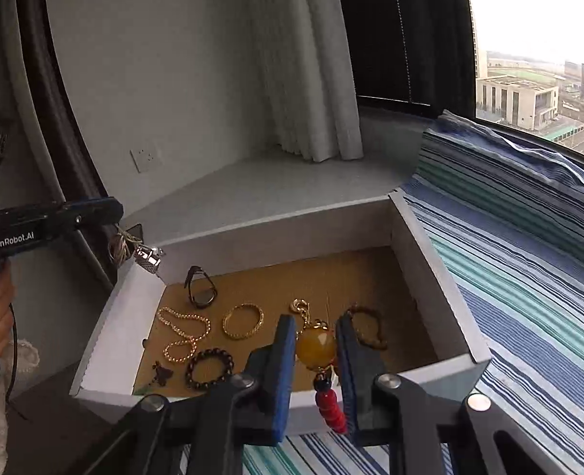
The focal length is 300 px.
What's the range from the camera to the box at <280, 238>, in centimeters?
48.0
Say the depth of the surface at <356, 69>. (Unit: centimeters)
85.5
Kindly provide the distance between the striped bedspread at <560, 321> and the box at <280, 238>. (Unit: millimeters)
455
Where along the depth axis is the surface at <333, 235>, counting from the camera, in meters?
0.478
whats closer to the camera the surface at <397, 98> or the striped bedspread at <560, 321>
striped bedspread at <560, 321>
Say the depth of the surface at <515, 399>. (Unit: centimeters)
22.7
